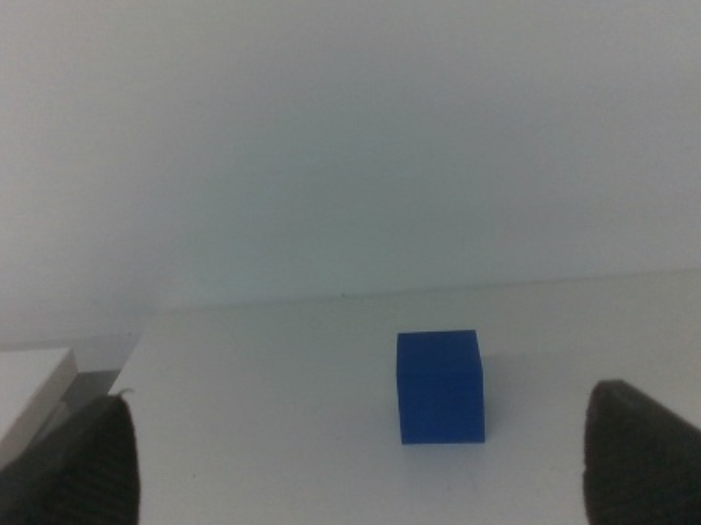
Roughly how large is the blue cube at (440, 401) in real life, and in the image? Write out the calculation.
Real size ~ 6.9 cm
Endpoints: (438, 331), (442, 443)
Size in the image = sqrt((442 - 438)**2 + (443 - 331)**2) = 112 px
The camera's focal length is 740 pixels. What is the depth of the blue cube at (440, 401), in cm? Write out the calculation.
Distance from the camera = focal length * real size / size in the image = 740 * 6.9 / 112 = 45.6 cm
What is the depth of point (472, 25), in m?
0.56
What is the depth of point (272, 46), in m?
0.57
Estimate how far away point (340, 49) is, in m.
0.57
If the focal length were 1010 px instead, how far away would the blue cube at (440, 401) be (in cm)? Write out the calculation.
Distance from the camera = focal length * real size / size in the image = 1010 * 6.9 / 112 = 62.2 cm
